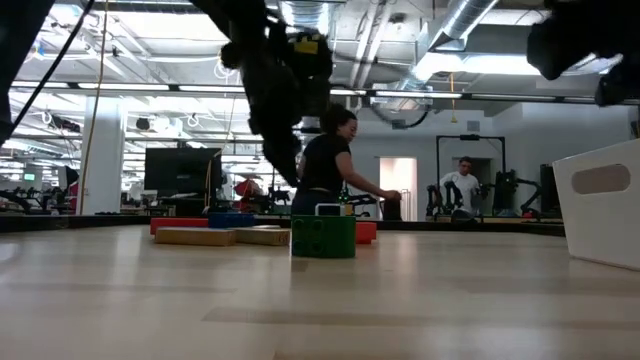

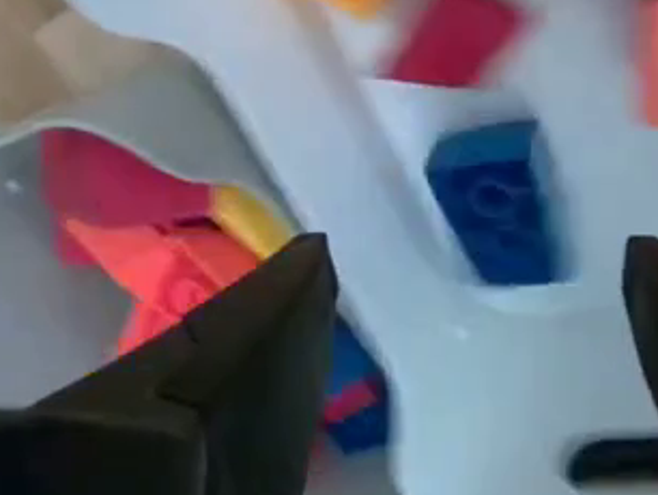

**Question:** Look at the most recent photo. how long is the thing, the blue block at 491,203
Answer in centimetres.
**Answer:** 5.2

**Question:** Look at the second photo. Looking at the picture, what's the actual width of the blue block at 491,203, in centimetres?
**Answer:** 3.2

